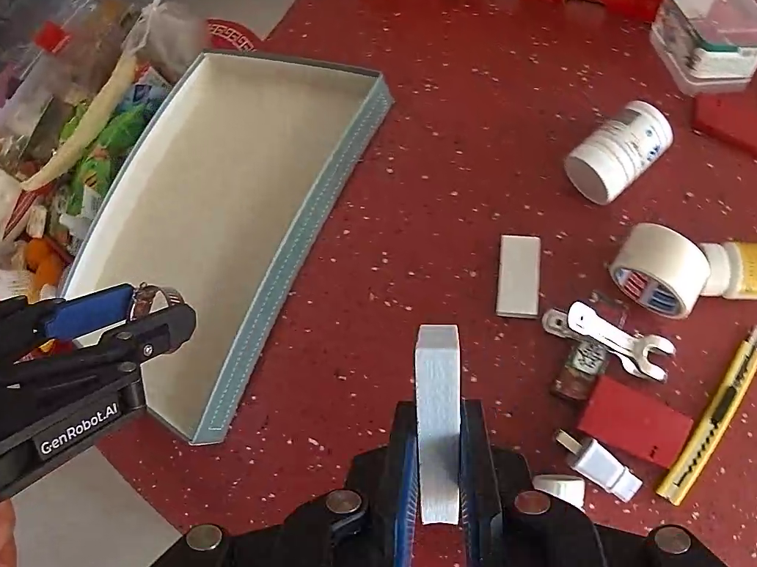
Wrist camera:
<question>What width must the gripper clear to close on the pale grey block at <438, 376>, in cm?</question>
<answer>1.0 centimetres</answer>
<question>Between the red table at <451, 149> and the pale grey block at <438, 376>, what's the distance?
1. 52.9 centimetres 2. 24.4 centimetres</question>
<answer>2</answer>
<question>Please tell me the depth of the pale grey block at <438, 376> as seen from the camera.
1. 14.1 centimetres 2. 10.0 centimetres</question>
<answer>2</answer>
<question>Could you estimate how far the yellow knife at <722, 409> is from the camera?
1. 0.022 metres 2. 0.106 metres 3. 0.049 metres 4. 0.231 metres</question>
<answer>4</answer>
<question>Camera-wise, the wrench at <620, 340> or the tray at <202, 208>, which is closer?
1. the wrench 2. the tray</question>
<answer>1</answer>
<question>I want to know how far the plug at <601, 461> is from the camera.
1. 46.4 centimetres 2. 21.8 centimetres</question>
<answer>2</answer>
